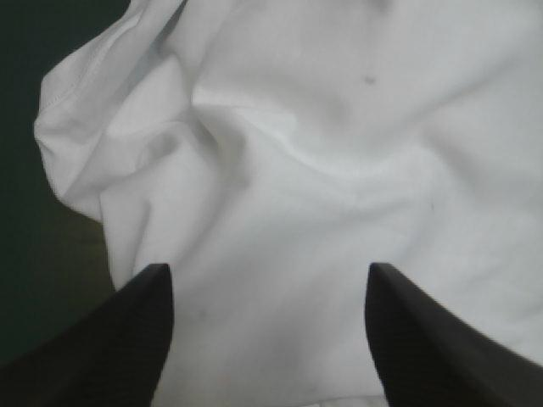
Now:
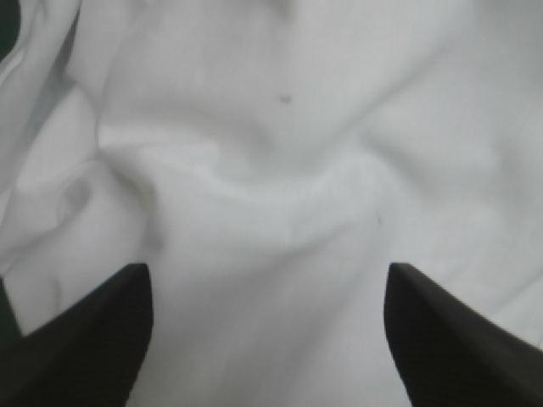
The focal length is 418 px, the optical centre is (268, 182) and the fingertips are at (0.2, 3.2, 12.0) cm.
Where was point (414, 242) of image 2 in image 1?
[457, 234]
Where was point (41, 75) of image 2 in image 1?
[150, 38]
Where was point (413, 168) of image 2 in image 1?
[464, 168]
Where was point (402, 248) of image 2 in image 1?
[445, 238]
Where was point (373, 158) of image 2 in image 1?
[432, 153]
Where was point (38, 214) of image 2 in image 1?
[122, 158]
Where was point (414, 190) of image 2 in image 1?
[462, 188]
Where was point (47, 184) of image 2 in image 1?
[134, 134]
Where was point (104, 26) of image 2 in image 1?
[210, 6]
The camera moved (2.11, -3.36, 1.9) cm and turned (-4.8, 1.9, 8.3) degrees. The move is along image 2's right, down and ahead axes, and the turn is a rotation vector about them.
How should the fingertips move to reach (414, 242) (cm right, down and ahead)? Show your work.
Match in image 1: (457, 234)
Lens distortion: small
With the camera's turn undone = (457, 234) rotated by (4.8, -1.9, -8.3) degrees = (443, 172)
Disparity in y = 172 - 242 = -70 px
Pixels from centre = 172 - 182 = -10 px
Depth = (focal length · move down - pixels from centre · move ahead) / disparity = (418 · (-3.36) - (-10) · 1.9) / (-70) = (-1404.48 - (-19)) / (-70) = -1385.48 / (-70) = 19.8 cm
Right of the camera = (x - centre x) · depth / focal length = (414 - 268) · 19.8 / 418 = 6.9 cm
Down from the camera = (y - centre y) · depth / focal length = (242 - 182) · 19.8 / 418 = 2.8 cm
From the fingertips = (right, down, depth) - fingertips = (6.9, 2.8, 19.8) - (0.2, 3.2, 12.0) = (6.7, -0.4, 7.8) cm
Between the fingers? no
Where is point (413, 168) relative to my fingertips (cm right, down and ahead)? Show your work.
Match in image 1: (464, 168)
Lens distortion: small
With the camera's turn undone = (464, 168) rotated by (4.8, -1.9, -8.3) degrees = (443, 106)
Disparity in y = 106 - 168 = -62 px
Pixels from centre = 106 - 182 = -76 px
Depth = (focal length · move down - pixels from centre · move ahead) / disparity = (418 · (-3.36) - (-76) · 1.9) / (-62) = (-1404.48 - (-144.4)) / (-62) = -1260.08 / (-62) = 20.3 cm
Right of the camera = (x - centre x) · depth / focal length = (413 - 268) · 20.3 / 418 = 7.0 cm
Down from the camera = (y - centre y) · depth / focal length = (168 - 182) · 20.3 / 418 = -0.7 cm
From the fingertips = (right, down, depth) - fingertips = (7.0, -0.7, 20.3) - (0.2, 3.2, 12.0) = (6.8, -3.9, 8.3) cm
Between the fingers? no
